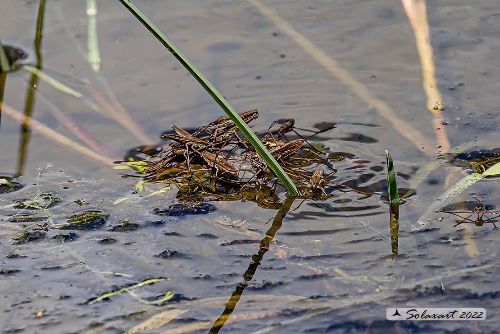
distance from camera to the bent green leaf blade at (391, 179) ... 21cm
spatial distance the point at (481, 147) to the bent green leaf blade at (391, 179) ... 5cm
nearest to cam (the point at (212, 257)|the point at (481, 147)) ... the point at (212, 257)
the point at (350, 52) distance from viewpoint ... 29cm
